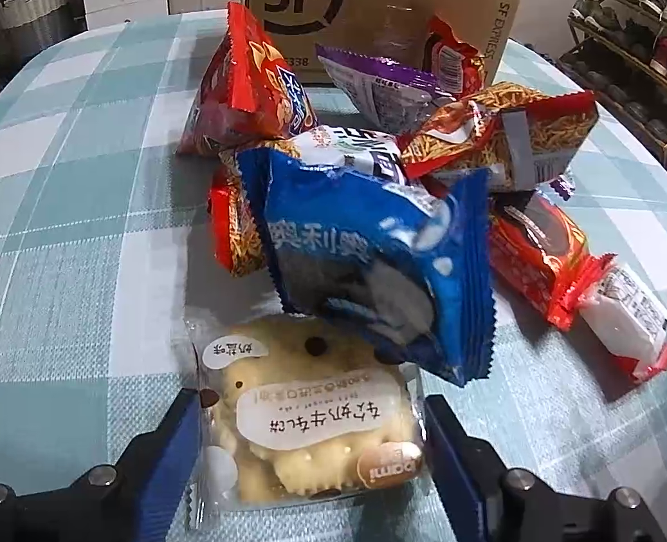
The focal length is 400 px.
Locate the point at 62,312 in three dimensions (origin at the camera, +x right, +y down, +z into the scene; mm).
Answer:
(-131, 18, 159)

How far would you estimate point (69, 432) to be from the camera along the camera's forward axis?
123mm

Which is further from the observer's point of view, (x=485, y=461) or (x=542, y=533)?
(x=485, y=461)

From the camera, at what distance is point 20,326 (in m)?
0.151

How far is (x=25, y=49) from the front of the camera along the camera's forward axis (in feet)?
4.063

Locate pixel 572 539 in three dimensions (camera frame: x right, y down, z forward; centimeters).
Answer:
(5.0, 5.3, 5.6)

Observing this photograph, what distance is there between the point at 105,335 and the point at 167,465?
99 mm

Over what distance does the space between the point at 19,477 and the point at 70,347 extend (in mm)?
65

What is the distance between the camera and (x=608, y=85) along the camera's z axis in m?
1.516

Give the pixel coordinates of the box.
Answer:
[362, 0]

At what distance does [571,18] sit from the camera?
1.557 metres

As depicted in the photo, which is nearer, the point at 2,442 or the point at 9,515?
the point at 9,515

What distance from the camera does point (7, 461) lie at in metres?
0.107

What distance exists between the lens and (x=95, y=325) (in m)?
0.156

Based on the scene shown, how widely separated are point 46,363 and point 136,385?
1.98 inches

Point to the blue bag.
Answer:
[374,265]

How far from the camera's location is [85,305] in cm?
16.3

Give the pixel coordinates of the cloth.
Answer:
[20,227]

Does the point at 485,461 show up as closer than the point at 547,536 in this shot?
No

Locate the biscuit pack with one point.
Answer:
(307, 423)

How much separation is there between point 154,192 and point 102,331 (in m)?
0.090
